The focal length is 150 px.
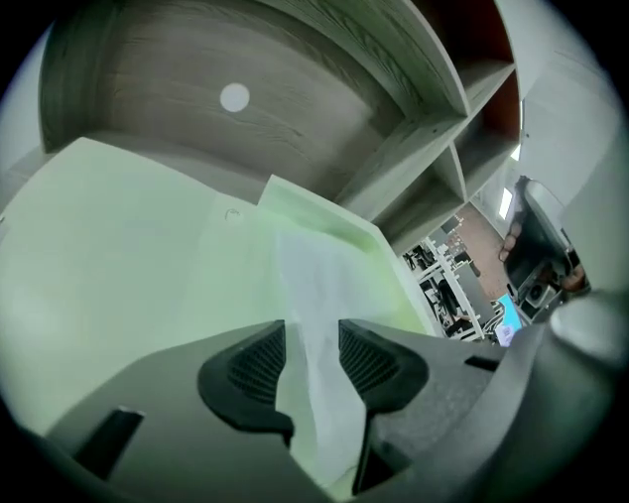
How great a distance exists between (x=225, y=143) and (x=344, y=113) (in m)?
0.23

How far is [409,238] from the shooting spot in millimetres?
446

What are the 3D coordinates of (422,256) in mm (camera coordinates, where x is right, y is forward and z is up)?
(2108, 2574, -99)

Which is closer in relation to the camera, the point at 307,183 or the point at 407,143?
the point at 407,143

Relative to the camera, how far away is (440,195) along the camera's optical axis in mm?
371

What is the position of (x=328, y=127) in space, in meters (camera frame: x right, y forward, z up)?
(0.028, 0.238, 0.238)

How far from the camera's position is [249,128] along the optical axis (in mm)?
210

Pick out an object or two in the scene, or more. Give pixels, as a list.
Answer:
- sheet (314, 286)

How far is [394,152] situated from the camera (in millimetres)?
249

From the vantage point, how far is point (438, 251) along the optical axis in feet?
6.22

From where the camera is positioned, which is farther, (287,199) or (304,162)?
(304,162)

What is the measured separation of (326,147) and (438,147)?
0.681 ft

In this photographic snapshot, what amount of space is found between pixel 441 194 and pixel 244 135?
1.783ft

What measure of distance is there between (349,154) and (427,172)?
26.9 cm

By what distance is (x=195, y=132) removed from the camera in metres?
0.18

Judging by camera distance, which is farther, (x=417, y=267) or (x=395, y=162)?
(x=417, y=267)

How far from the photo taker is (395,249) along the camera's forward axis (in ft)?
1.57

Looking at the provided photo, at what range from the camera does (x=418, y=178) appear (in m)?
0.37
